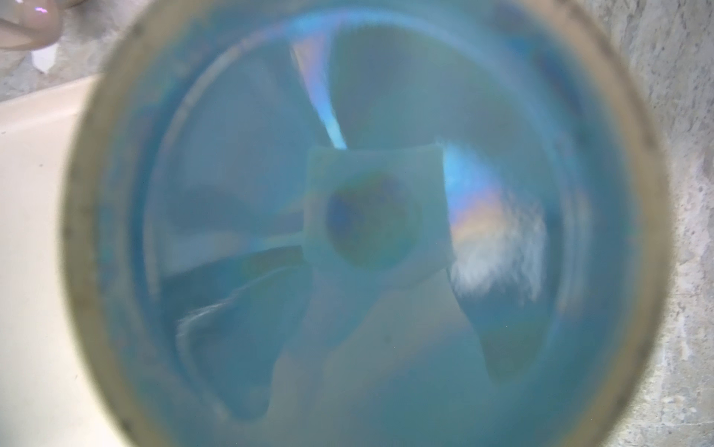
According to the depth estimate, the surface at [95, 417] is 149 millimetres from the camera.
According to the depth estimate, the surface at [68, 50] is 148 millimetres from the camera.
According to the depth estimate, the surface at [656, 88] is 150 millimetres from the camera.
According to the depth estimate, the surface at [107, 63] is 148 millimetres from the camera.
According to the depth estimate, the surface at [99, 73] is 148 millimetres from the camera.
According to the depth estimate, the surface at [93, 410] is 149 millimetres from the camera.
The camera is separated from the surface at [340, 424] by 62 millimetres.
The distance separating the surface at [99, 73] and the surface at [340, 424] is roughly 215 millimetres.
